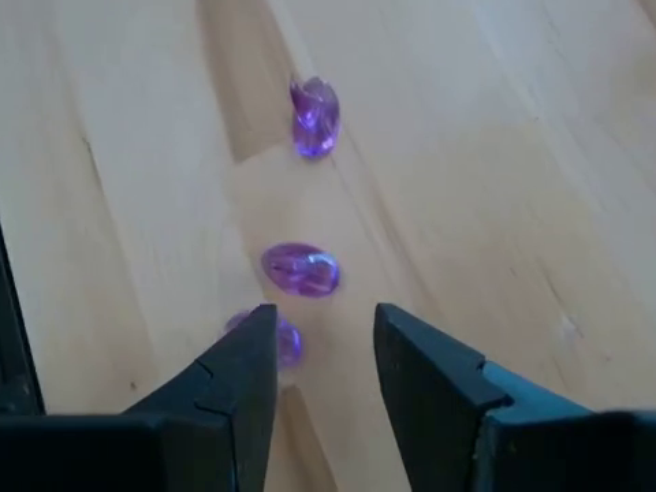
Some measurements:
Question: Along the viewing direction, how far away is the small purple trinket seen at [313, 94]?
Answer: 138 millimetres

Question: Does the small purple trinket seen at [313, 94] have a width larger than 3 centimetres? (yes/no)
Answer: no

